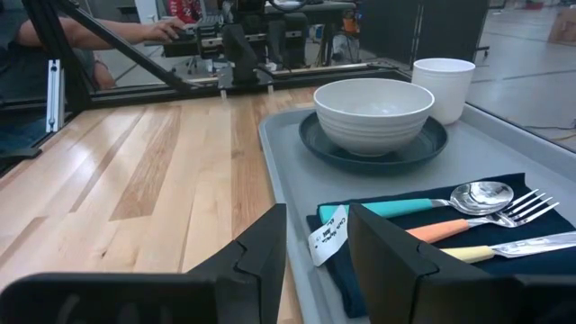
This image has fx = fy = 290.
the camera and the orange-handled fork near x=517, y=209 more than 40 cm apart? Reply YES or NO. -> NO
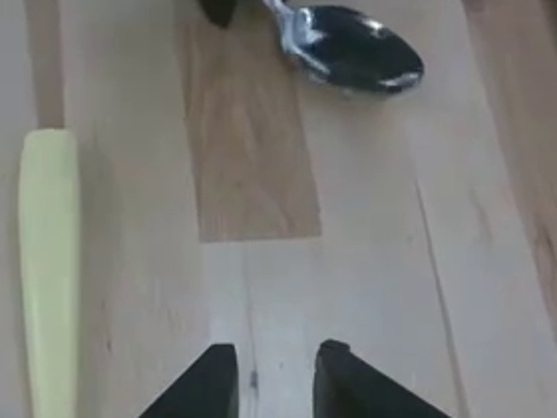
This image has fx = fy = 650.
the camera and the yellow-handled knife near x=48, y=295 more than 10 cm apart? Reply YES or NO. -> YES
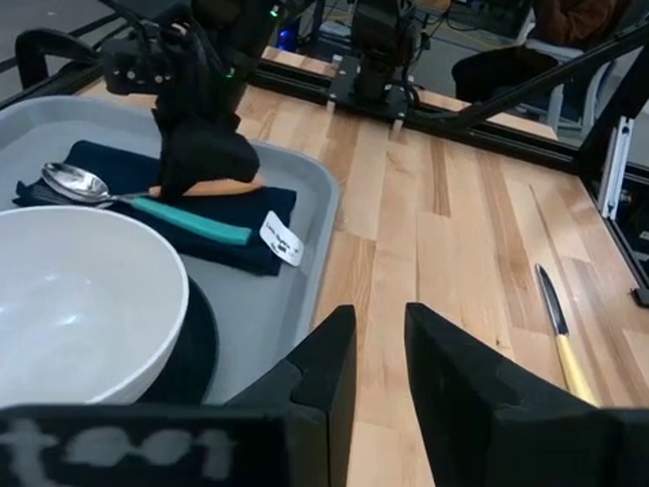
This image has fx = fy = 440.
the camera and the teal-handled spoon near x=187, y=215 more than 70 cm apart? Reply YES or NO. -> NO
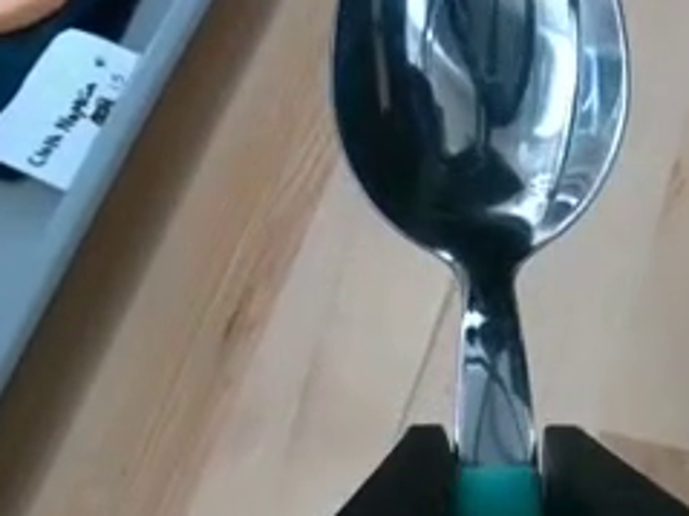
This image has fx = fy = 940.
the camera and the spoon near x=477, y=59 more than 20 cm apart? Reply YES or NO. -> NO
